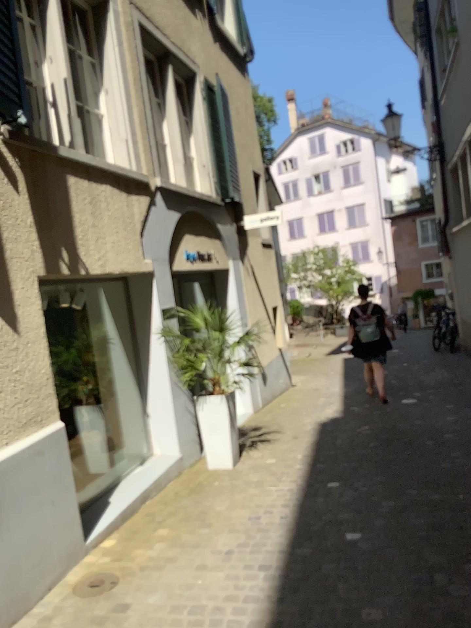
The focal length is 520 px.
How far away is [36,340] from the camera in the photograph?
3.13 metres

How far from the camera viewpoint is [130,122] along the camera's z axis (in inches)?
189

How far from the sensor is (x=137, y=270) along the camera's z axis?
4496 mm

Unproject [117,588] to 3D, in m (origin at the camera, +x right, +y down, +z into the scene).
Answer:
(-0.65, 1.52, 2.85)

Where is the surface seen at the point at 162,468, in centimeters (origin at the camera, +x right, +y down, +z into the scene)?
(-67, 141, 468)

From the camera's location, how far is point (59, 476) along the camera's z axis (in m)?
3.21

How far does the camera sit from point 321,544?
3.11m

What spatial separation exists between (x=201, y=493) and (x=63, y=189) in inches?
101

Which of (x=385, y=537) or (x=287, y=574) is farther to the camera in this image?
(x=385, y=537)

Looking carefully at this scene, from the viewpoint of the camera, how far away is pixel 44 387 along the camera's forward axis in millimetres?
3139

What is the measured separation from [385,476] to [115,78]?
414 centimetres

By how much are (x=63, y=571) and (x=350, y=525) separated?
1.79 metres

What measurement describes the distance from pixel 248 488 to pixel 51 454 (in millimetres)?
1692

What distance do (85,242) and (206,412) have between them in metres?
1.93

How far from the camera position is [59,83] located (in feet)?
13.3

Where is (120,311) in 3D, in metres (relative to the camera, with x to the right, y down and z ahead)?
(-1.10, -0.01, 4.91)

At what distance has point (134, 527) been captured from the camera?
367cm

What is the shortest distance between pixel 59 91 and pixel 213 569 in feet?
11.8

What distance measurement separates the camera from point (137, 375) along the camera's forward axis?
494 centimetres
